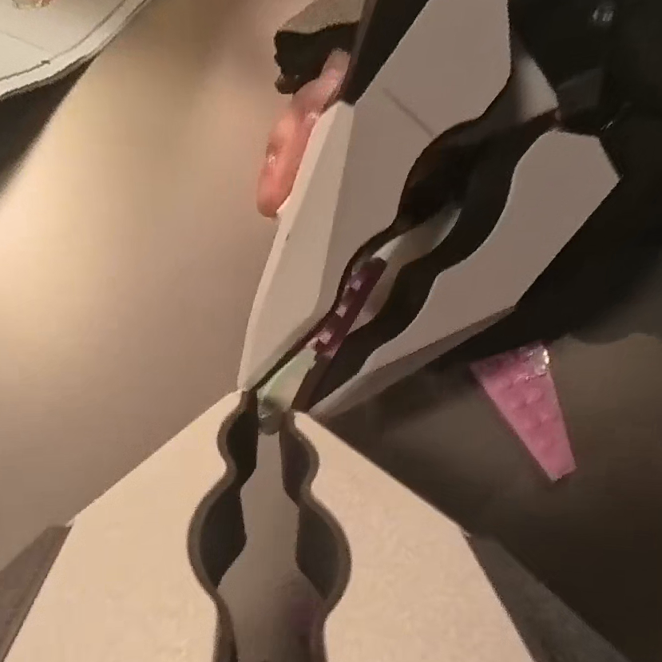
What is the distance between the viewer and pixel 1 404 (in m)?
0.170

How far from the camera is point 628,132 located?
0.180m

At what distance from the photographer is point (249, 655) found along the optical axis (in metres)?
0.143

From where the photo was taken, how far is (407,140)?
6.12 inches

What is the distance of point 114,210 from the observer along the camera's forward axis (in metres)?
0.230

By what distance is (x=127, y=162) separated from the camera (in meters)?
0.248

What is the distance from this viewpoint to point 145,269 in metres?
0.216

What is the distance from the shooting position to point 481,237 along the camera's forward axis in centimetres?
16.7

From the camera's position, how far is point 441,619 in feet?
0.251
